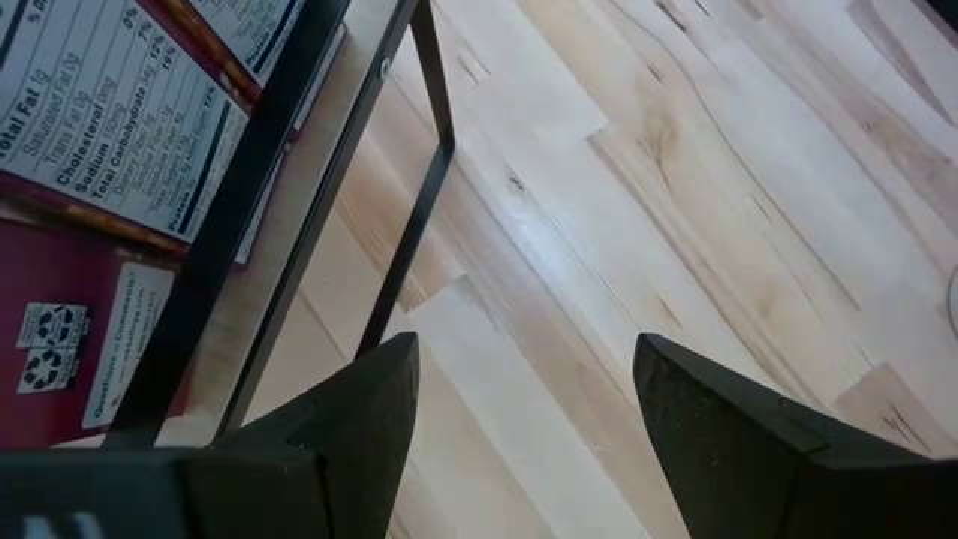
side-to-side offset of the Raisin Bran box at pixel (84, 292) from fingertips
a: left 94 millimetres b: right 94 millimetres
a: left 94 millimetres
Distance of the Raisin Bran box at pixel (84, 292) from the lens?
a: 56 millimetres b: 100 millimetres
b: 100 millimetres
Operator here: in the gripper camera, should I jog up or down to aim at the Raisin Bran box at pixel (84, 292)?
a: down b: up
b: up
